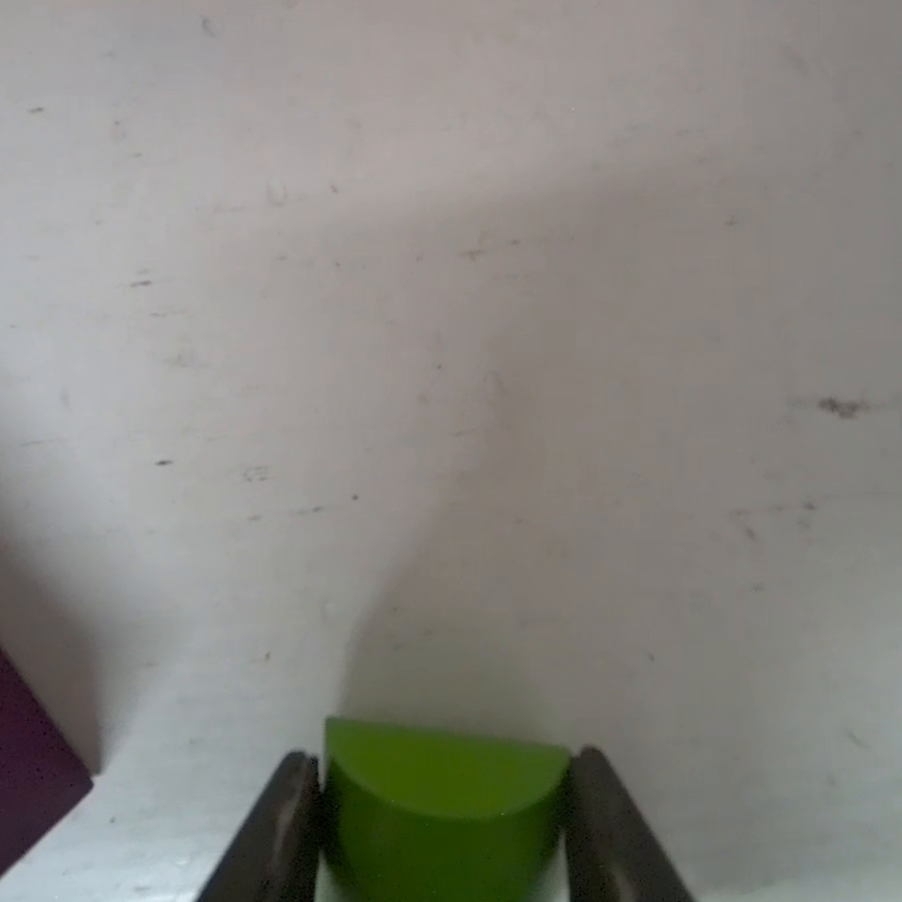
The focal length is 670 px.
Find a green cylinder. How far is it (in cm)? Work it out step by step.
Position in the image: (443, 805)
Edges: (325, 860), (554, 883)
Apparent size = √((554 - 325)² + (883 - 860)²) = 230 px
Actual size ≈ 3.0 cm
Depth = focal length × actual size / apparent size = 670 × 3.0 / 230 = 8.7 cm
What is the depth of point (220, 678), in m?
0.107
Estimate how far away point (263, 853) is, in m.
0.074
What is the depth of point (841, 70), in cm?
10.3
